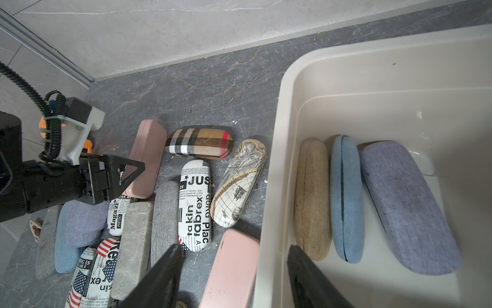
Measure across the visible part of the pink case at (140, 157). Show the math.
Actual span ≈ 6.5 cm
Edge pixels: (130, 155), (160, 163)
Span in pixels = sqrt((160 - 130)^2 + (163 - 155)^2) = 31 px
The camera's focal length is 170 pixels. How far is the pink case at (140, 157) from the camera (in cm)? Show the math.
Distance = focal length * actual span / span in pixels = 170 * 6.5 / 31 = 35.6 cm
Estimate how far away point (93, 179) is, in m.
0.26
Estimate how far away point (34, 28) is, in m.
0.54
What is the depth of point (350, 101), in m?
0.21
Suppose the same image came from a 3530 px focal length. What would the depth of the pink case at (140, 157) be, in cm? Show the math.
Distance = focal length * actual span / span in pixels = 3530 * 6.5 / 31 = 740.2 cm
